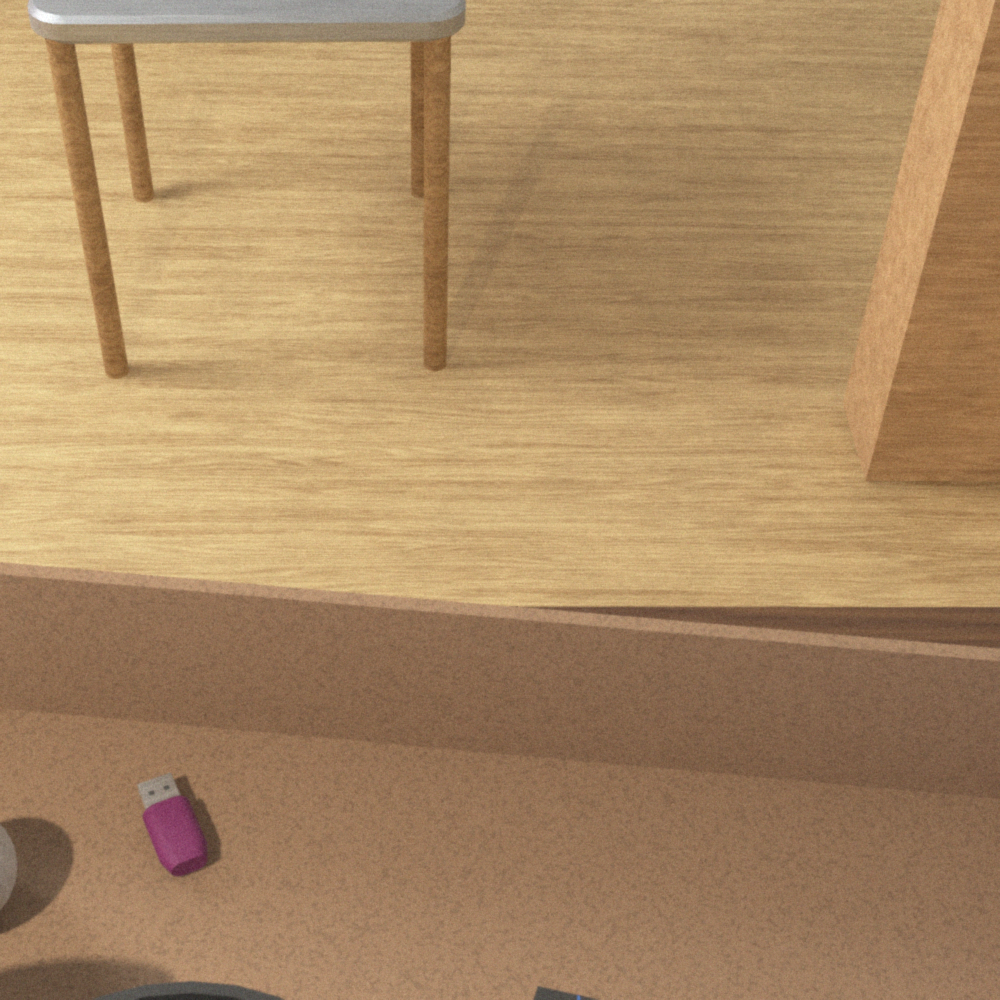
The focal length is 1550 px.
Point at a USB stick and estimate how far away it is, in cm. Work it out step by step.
Location: (172, 826)
Edges: (149, 834), (195, 816)
Size in pixels = √((195 - 149)² + (834 - 816)²) = 49 px
Real size ≈ 1.6 cm
Depth = focal length · real size / size in pixels = 1550 · 1.6 / 49 = 50.6 cm
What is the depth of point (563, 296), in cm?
199.5
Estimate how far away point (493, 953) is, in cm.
49.6
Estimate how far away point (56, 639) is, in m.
0.531
